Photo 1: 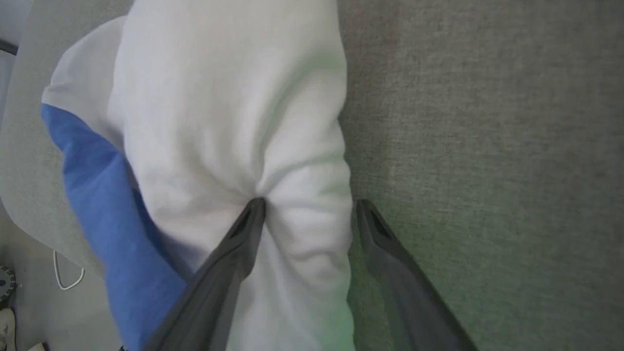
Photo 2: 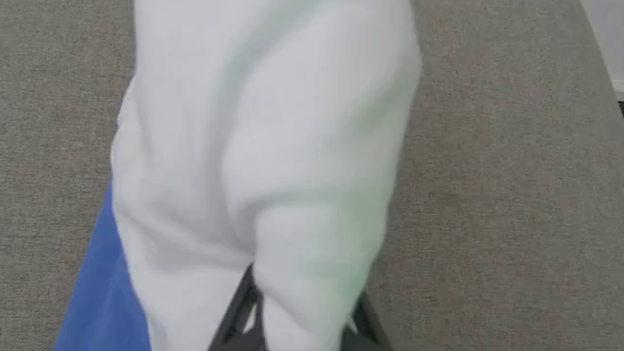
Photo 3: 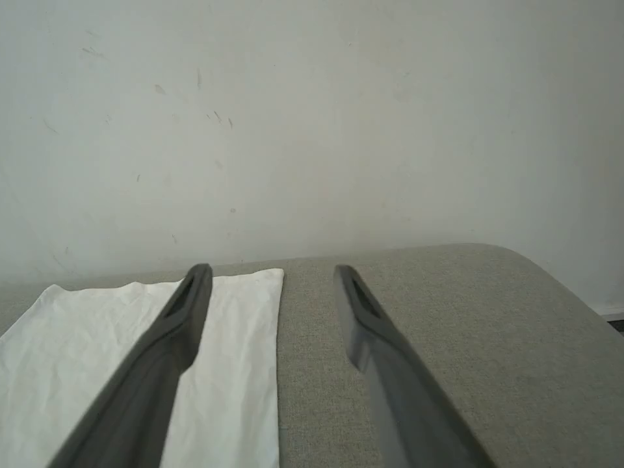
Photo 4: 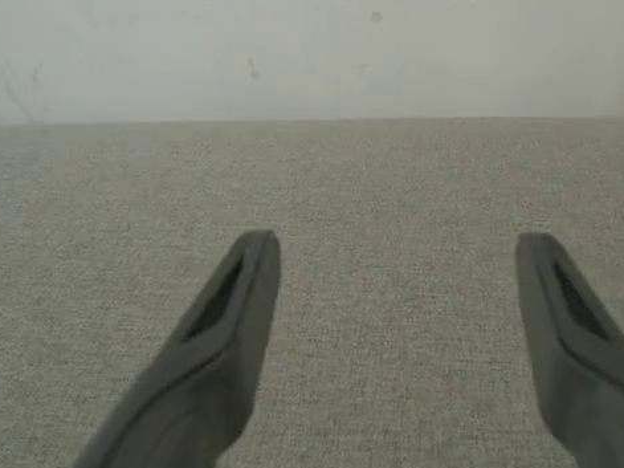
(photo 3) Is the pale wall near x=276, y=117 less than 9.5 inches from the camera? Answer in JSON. {"estimate": false}
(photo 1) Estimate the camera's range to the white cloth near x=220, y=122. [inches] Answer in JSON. {"estimate_in": 3}
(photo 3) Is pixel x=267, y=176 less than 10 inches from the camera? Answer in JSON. {"estimate": false}
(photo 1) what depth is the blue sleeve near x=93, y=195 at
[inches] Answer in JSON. {"estimate_in": 4}
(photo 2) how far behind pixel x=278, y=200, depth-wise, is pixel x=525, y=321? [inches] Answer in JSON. {"estimate_in": 6}
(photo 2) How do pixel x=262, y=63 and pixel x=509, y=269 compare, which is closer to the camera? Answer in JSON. {"estimate": "pixel x=262, y=63"}
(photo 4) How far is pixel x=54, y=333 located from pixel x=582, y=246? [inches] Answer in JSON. {"estimate_in": 10}
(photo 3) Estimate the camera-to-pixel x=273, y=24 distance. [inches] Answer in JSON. {"estimate_in": 17}
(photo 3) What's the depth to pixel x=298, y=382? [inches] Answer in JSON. {"estimate_in": 11}
